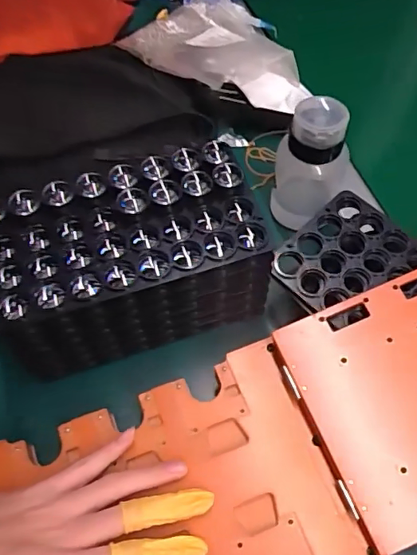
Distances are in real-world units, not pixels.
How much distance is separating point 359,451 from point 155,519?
13.8 cm

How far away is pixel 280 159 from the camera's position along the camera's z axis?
45.6cm

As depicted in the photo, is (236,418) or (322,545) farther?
(236,418)

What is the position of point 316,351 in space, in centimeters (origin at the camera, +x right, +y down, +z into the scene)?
(7.7, 5.4, 36.0)

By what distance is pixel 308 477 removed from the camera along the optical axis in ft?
1.105

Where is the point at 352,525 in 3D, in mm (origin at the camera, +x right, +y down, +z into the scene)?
(93, 161, 318)

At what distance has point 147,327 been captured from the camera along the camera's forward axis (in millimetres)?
394

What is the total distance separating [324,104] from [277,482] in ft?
0.945

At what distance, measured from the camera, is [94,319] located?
1.175 ft

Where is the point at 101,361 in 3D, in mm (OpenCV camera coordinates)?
(-88, 69, 416)

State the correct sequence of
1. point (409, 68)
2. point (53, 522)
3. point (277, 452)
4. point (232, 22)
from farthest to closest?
point (409, 68) → point (232, 22) → point (277, 452) → point (53, 522)

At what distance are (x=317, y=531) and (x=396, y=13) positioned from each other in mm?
787

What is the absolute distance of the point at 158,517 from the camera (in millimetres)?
309

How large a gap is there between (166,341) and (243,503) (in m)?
0.147

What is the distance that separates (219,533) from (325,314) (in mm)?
167

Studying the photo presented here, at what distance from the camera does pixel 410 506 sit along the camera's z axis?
0.308 metres

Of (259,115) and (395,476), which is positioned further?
(259,115)

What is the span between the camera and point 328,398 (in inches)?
13.59

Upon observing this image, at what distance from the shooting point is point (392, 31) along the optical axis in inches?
32.47

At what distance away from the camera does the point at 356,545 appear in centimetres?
31.2

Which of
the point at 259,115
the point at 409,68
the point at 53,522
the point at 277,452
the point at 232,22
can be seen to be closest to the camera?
the point at 53,522

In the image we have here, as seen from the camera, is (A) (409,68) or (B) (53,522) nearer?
(B) (53,522)

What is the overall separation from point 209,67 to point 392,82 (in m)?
0.470
